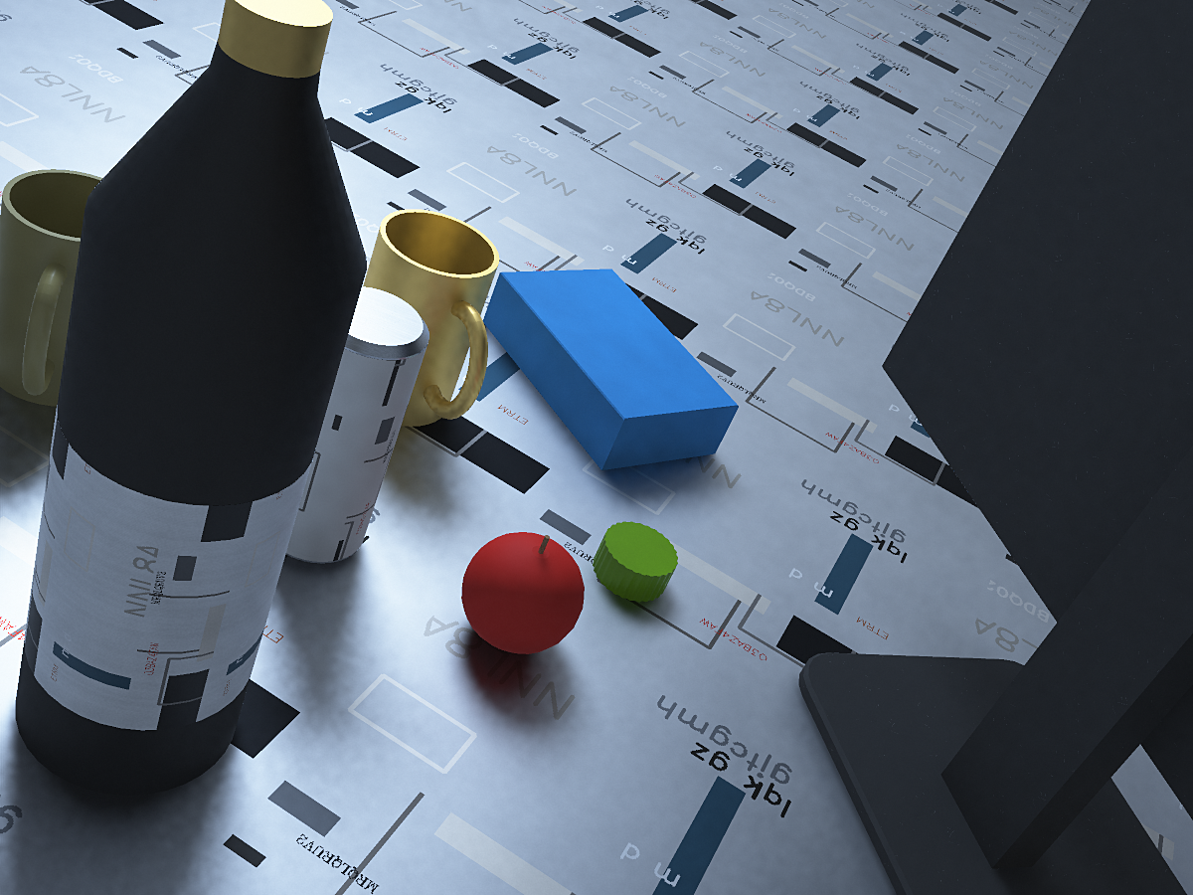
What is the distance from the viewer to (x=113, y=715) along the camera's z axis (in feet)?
1.635

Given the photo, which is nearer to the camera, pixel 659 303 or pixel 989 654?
pixel 989 654

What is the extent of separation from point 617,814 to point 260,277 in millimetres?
317

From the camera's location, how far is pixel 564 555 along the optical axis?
64.8 centimetres

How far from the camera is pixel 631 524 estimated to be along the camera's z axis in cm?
74.1

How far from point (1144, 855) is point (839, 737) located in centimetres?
17.0

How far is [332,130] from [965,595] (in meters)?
0.579

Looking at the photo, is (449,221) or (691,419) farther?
(691,419)

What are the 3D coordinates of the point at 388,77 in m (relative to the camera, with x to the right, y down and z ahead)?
(-0.177, -0.314, 1.142)

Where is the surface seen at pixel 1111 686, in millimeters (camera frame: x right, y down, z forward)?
(225, 104, 587)

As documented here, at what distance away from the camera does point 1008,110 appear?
1.716 meters

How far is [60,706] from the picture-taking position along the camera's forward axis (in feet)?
1.650

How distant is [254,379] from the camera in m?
0.416

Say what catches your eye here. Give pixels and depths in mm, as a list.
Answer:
- can [359,428]: 609 mm
- mug [438,302]: 723 mm

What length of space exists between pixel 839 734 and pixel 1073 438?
0.187m

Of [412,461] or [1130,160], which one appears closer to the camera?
[1130,160]

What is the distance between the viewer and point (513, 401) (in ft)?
2.723

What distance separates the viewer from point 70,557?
463 mm
